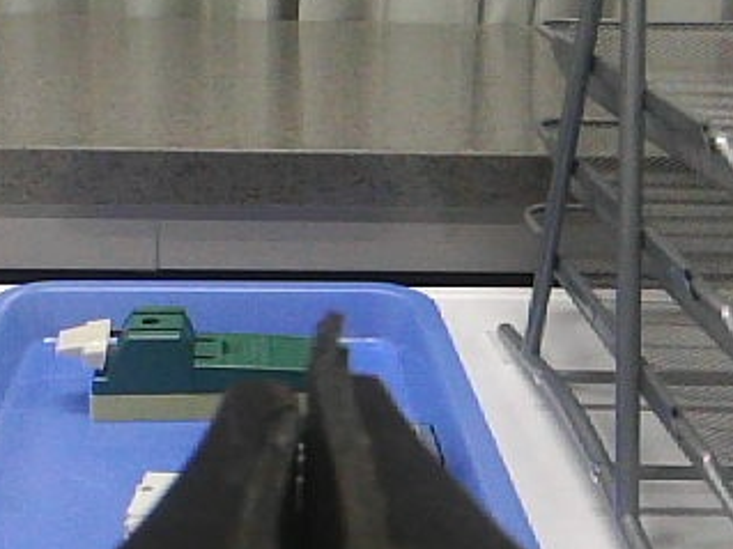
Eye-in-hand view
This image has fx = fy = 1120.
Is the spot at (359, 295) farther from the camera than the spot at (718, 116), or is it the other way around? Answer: Of the spot at (359, 295) and the spot at (718, 116), the one with the larger depth is the spot at (359, 295).
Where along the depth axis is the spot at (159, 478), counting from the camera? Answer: Along the camera's viewing axis, the spot at (159, 478) is 0.466 metres out.
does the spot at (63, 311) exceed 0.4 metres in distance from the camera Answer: yes
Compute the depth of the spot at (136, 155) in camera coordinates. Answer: Looking through the camera, the spot at (136, 155) is about 0.728 metres away.
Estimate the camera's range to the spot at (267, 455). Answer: Looking through the camera, the spot at (267, 455) is about 0.098 metres away.
